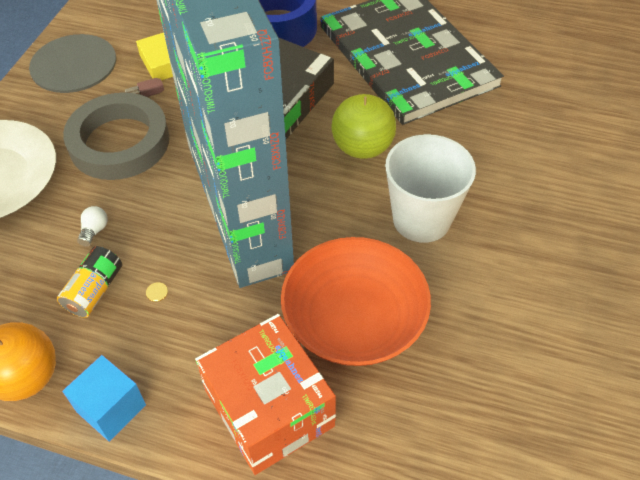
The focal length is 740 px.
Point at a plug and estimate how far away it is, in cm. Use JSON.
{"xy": [147, 87], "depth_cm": 86.2}
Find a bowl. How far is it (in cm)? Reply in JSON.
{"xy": [355, 301], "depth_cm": 69.6}
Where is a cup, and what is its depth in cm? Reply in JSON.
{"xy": [430, 179], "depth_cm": 75.3}
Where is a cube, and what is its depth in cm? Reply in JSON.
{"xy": [105, 397], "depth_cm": 59.9}
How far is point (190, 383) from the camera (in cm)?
65.2
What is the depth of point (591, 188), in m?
0.781
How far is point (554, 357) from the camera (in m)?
0.663
